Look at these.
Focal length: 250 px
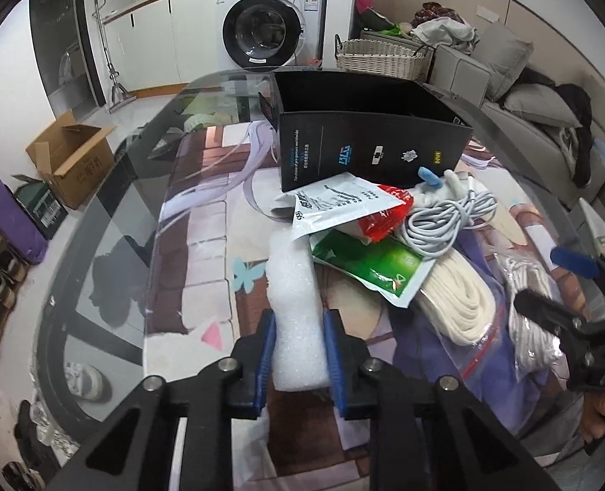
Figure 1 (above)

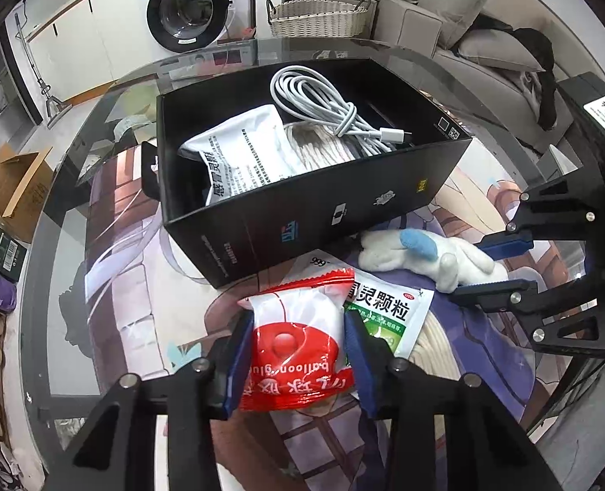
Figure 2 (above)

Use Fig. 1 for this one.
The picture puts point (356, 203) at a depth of 138 millimetres.
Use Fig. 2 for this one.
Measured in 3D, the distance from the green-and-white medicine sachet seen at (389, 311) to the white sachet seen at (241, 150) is 123 millimetres.
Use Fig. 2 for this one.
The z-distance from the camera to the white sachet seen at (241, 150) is 139 millimetres.
